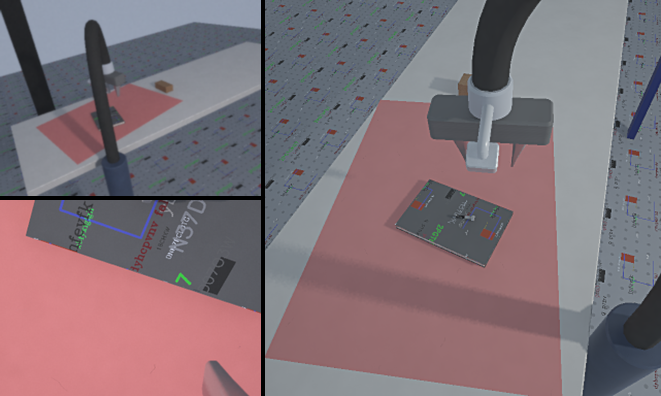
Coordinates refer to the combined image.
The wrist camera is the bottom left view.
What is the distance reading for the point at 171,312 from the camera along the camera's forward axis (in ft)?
0.817

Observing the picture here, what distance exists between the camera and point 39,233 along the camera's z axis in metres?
0.205

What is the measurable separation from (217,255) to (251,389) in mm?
129

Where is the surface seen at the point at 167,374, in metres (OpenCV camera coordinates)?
(0.028, 0.059, 0.277)

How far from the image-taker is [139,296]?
0.792 ft

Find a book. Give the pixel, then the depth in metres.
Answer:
(219,235), 0.211 metres

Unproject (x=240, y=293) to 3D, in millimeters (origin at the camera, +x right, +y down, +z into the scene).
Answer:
(71, -3, 231)

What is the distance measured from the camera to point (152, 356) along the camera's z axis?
0.878 ft

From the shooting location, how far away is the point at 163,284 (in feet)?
0.779

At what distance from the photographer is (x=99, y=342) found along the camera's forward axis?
0.260 meters

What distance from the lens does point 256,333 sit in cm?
26.1

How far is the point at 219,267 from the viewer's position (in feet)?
0.726

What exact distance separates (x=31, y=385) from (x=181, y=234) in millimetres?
166
